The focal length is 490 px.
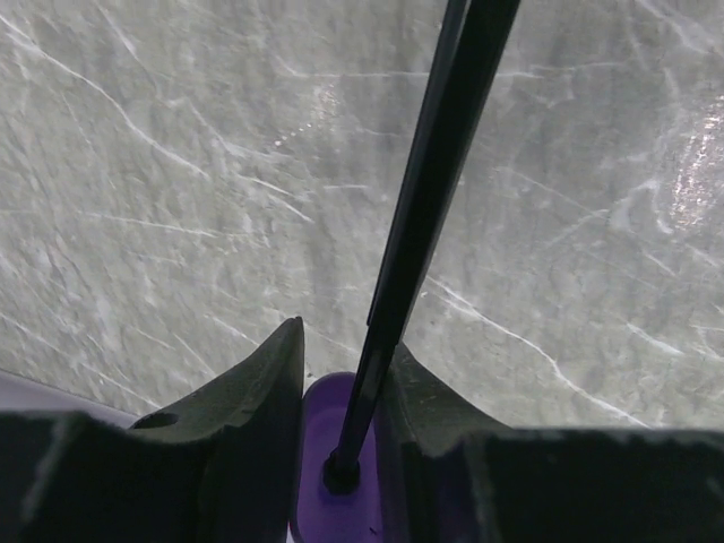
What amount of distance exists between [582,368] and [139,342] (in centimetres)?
27.4

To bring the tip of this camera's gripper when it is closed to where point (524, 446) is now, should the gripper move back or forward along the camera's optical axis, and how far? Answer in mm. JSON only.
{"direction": "back", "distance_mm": 117}

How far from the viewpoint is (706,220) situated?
0.178 m

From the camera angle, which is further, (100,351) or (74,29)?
(100,351)

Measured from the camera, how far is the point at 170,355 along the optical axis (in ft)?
1.073

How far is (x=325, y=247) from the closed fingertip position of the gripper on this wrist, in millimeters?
94

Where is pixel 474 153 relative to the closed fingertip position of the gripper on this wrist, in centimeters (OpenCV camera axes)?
(5.1, -6.4, 4.2)

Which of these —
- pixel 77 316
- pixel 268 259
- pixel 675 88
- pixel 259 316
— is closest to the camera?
pixel 675 88

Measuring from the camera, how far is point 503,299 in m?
0.223

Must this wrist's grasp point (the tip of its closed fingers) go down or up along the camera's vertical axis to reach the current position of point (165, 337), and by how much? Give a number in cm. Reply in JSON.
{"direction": "down", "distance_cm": 2.5}

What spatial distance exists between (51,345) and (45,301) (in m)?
0.050

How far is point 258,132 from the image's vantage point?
0.703 ft

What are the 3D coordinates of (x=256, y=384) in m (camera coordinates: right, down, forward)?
(-0.020, 0.021, 0.093)

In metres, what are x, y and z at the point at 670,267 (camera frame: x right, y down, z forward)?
(0.122, -0.002, 0.192)

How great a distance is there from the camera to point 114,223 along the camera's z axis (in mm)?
273

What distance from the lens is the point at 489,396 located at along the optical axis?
26.0cm

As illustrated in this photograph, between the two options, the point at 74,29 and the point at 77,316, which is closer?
the point at 74,29

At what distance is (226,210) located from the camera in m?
0.244

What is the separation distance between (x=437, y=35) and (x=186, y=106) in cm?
11.5

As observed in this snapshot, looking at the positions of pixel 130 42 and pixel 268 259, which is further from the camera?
pixel 268 259

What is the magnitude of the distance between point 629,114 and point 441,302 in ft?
0.363

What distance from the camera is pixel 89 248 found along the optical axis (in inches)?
11.46

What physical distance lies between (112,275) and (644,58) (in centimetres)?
29.2

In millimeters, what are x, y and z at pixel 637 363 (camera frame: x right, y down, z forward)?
(125, 42, 221)

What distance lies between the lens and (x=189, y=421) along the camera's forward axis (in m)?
0.074

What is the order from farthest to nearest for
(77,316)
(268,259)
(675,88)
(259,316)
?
1. (77,316)
2. (259,316)
3. (268,259)
4. (675,88)

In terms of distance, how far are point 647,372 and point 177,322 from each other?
0.855 ft
